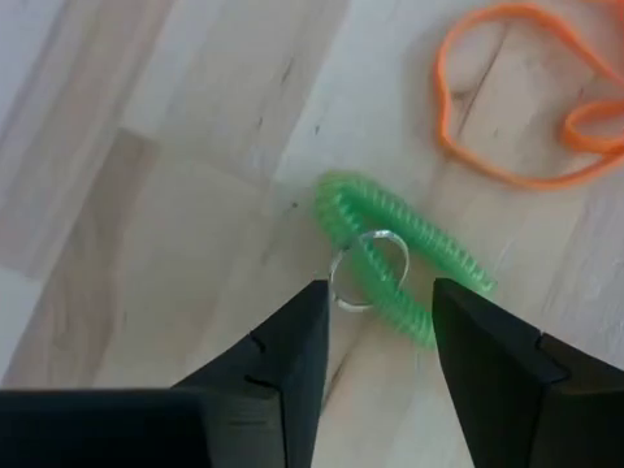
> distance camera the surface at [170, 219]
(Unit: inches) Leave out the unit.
4.9
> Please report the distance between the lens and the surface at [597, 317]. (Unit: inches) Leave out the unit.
4.9
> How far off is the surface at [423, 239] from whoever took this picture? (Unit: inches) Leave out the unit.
4.6
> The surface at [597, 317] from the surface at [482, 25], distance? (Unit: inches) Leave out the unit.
3.8
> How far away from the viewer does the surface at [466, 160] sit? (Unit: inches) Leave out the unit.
4.8
